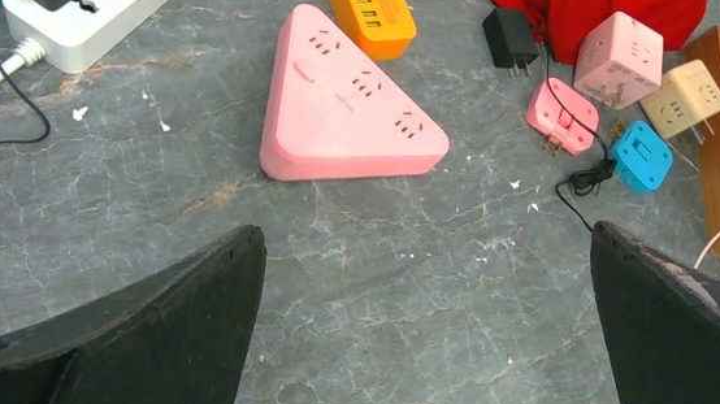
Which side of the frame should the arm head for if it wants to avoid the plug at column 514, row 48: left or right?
left
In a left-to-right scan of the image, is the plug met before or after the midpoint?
after
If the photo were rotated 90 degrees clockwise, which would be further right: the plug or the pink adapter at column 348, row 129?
the plug
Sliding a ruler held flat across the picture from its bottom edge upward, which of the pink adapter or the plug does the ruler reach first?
the pink adapter
